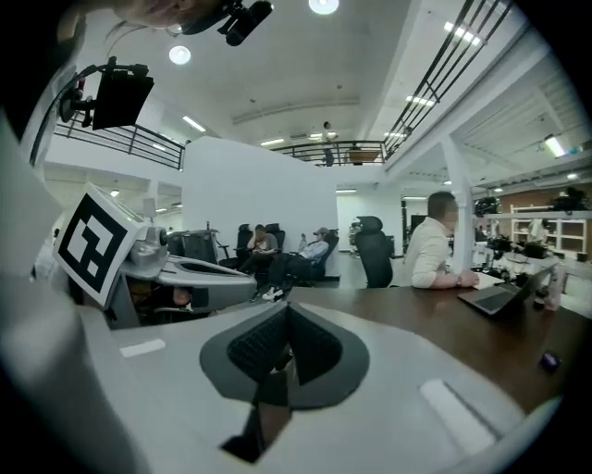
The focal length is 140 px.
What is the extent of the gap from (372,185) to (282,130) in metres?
4.596

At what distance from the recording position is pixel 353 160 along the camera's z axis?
147.95 inches

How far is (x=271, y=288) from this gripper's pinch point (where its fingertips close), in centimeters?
172.2

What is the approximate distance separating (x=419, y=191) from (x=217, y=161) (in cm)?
654.2

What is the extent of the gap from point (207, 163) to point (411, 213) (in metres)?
6.711

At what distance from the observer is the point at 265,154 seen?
8.350 ft

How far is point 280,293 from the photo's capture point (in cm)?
175.9

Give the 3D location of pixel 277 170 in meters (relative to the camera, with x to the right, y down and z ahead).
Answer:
(-0.329, -1.201, 2.527)

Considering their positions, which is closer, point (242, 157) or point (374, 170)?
point (242, 157)

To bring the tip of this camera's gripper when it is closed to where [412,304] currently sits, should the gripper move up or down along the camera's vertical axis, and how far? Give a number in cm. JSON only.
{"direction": "down", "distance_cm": 22.4}

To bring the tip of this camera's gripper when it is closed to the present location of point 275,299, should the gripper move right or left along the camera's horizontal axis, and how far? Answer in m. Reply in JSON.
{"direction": "left", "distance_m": 0.235}

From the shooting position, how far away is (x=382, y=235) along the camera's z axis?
1.203m

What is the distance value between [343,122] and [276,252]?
623.8 centimetres

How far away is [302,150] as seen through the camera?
13.271 ft

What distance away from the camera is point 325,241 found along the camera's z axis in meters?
2.147

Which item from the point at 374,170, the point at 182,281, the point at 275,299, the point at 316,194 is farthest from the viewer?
the point at 374,170

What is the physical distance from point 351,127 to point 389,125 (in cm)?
166.6

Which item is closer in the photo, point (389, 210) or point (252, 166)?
point (252, 166)

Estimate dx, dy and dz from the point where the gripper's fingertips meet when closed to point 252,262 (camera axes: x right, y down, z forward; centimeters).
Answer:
(-59.1, 36.3, 185.4)

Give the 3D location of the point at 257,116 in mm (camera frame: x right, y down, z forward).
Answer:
(-1433, -4601, 4437)

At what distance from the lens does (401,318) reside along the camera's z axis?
1.175 ft

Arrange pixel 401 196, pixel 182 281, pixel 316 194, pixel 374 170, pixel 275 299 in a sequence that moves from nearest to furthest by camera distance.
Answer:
pixel 182 281 < pixel 275 299 < pixel 316 194 < pixel 374 170 < pixel 401 196

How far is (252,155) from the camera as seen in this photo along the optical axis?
2578 mm

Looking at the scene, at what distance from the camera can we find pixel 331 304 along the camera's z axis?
1.708 feet

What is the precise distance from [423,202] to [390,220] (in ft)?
6.159

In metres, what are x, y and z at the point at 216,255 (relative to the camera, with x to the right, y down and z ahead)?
(-1.456, 0.419, 2.425)

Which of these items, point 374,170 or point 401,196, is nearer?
point 374,170
